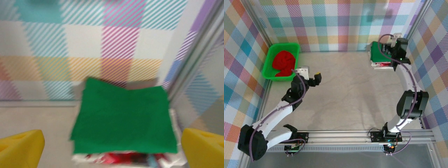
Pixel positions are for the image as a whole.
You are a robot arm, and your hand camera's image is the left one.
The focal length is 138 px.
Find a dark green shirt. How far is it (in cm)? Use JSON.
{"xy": [122, 115], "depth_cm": 35.0}
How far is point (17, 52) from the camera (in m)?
0.34
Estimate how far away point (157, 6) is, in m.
0.29
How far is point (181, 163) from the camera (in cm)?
34.2
